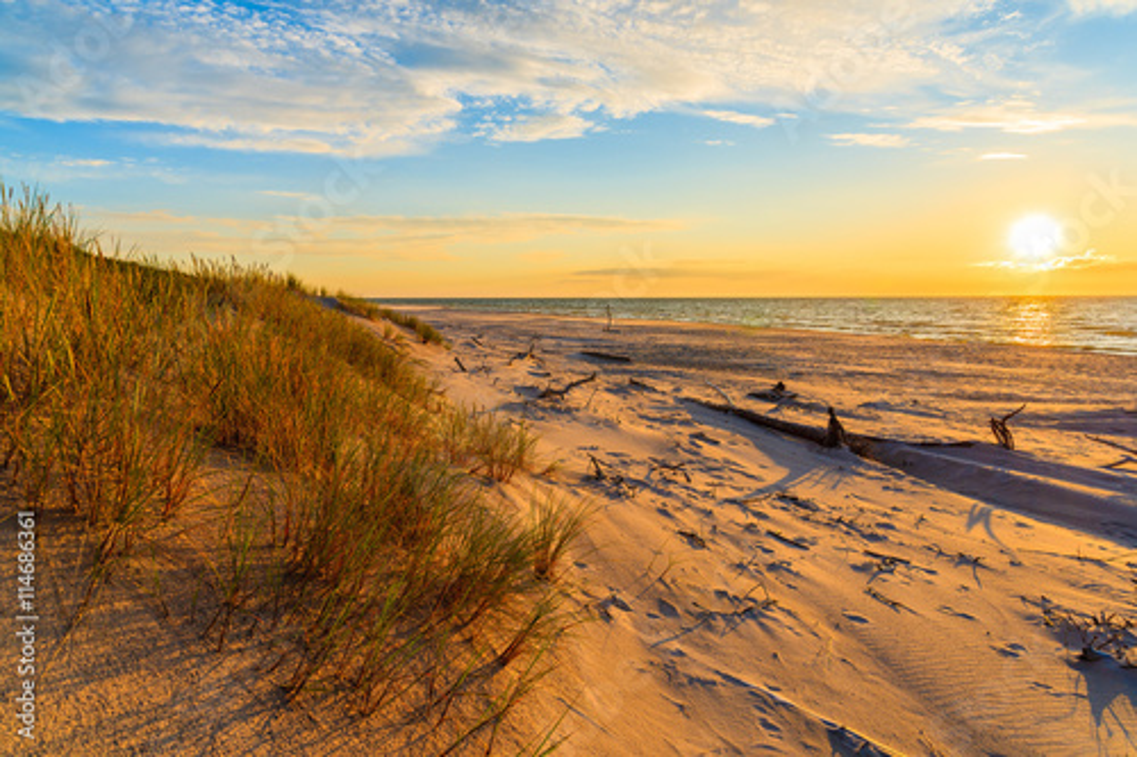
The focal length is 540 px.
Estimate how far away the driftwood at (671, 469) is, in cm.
496.5
